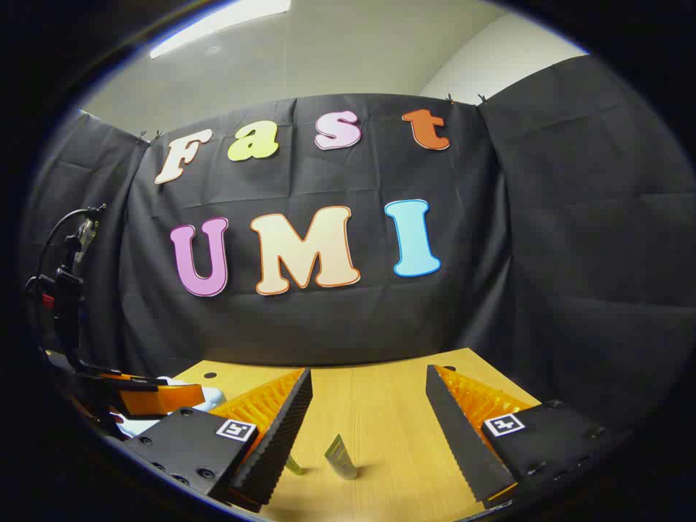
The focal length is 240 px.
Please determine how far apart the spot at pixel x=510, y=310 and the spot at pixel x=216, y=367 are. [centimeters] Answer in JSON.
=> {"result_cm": 129.3}
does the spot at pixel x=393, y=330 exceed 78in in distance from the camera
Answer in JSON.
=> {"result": false}
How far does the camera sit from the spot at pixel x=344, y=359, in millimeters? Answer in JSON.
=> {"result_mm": 800}
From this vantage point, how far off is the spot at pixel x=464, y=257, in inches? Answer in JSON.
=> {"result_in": 32.3}
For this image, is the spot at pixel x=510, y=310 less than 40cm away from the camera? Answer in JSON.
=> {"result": false}
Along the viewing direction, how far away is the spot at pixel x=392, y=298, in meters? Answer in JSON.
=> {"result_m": 0.803}
